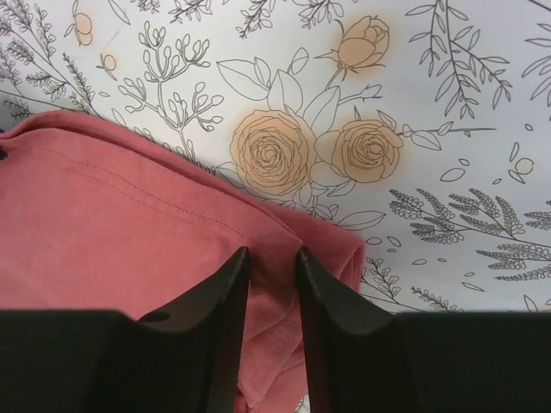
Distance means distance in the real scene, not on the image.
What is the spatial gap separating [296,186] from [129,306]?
0.382 ft

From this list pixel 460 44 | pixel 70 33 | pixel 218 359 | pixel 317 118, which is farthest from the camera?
pixel 70 33

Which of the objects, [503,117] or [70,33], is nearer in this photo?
[503,117]

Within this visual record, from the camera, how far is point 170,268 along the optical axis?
17.2 cm

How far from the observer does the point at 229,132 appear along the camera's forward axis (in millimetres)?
153

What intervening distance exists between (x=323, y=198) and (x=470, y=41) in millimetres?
78

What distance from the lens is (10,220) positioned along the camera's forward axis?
198 millimetres

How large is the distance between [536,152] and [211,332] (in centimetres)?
12.6

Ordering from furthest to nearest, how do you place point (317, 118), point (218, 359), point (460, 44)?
point (317, 118), point (460, 44), point (218, 359)

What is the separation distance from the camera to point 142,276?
179mm

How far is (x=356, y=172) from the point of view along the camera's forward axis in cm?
14.1

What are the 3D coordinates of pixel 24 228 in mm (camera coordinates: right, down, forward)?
(-147, 11, 196)

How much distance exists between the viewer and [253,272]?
15.2cm

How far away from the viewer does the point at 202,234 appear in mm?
162

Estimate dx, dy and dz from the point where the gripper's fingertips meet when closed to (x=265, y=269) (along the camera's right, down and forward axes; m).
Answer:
(-0.003, 0.007, 0.001)

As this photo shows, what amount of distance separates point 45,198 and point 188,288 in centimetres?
9.7

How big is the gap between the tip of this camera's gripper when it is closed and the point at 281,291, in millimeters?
17

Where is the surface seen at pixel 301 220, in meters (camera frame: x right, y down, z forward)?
(0.012, 0.005, 0.152)

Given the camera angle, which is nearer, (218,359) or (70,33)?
(218,359)

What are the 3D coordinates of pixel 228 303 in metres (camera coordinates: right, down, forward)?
(-0.012, 0.024, 0.087)

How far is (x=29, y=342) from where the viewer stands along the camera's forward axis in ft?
0.106

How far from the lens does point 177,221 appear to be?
165 mm

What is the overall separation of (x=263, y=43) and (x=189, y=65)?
3.5cm

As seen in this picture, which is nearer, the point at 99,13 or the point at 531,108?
the point at 531,108

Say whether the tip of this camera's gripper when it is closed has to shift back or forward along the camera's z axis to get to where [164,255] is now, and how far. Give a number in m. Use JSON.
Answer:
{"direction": "forward", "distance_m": 0.022}

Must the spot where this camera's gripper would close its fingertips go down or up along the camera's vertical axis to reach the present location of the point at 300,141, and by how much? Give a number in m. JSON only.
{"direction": "up", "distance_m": 0.048}

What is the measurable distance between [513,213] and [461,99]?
0.049m
